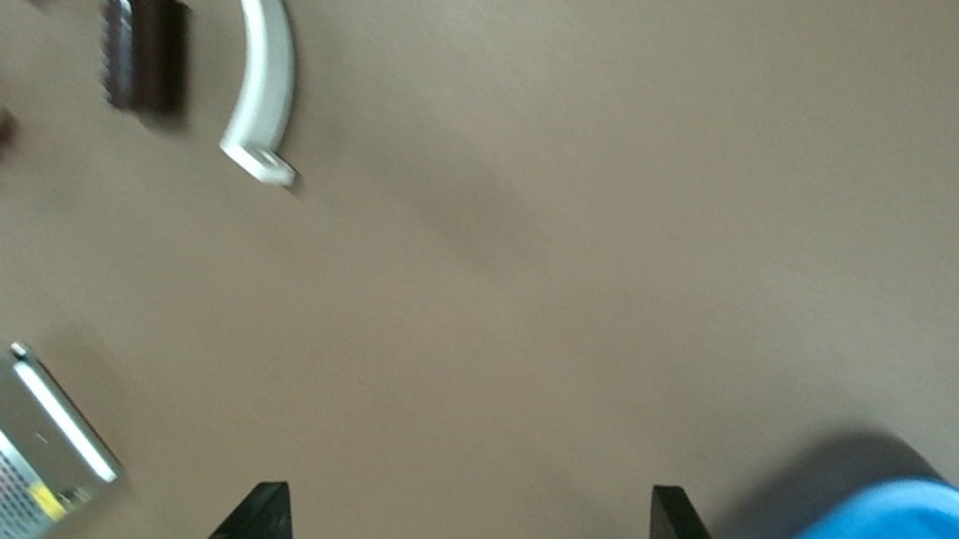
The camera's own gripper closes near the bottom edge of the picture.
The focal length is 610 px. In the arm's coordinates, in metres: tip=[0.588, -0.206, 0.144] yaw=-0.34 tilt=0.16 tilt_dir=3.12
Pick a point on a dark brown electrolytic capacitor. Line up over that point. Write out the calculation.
Dark brown electrolytic capacitor: at (142, 16)
Where the gripper would land: (532, 369)
Error right in the picture ≈ -0.187 m
Error up in the picture ≈ 0.179 m
Picture right, in the arm's axes = (cos(yaw), sin(yaw)) = (cos(-0.34), sin(-0.34)) = (0.943, -0.333)
Picture up, in the arm's axes = (-sin(yaw), cos(yaw)) = (0.333, 0.943)
Move = error right · picture right + error up · picture up = -0.187 · (0.943, -0.333) + 0.179 · (0.333, 0.943) = (-0.117, 0.231) m
New position = tip + move = (0.588, -0.206) + (-0.117, 0.231) = (0.471, 0.025) m
Distance to move = √((-0.117)² + 0.231²) = 0.259 m
Lined up to begin with (within 0.02 m)? 0.259 ≥ 0.02, so no
